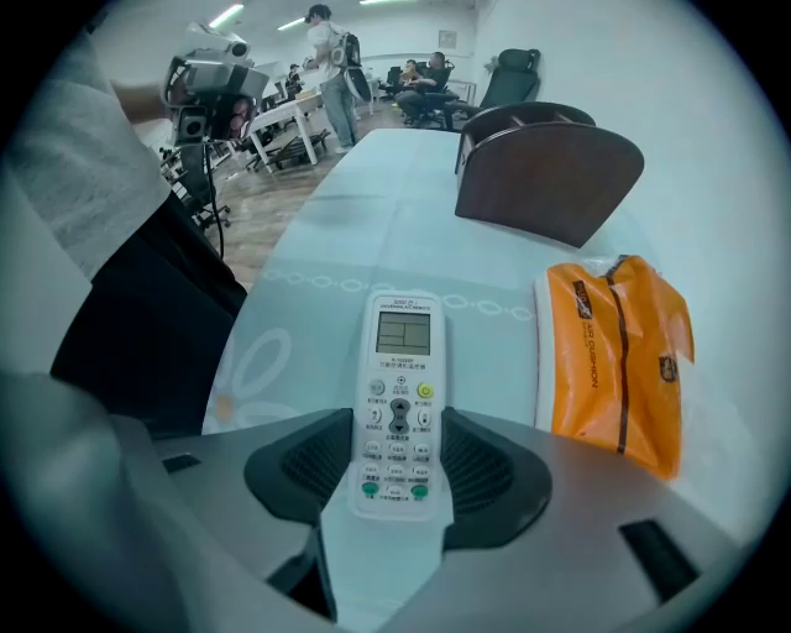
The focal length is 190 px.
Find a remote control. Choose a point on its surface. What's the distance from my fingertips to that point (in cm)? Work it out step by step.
Where the fingertips would meet: pixel (385, 410), depth ≈ 10.7 cm
Remote control: pixel (393, 474), depth ≈ 8.5 cm
Ahead = object depth - fingertip depth = 8.5 - 10.7 = -2.2 cm
Right of the fingertips ≈ 0.5 cm
Down from the fingertips ≈ 2.8 cm
Straight-line distance = sqrt(ahead^2 + right^2 + down^2) = sqrt((-2.2)^2 + 0.5^2 + 2.8^2) = 3.6 cm
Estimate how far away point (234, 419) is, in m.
0.113
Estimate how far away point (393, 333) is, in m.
0.105
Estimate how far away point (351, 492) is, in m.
0.081
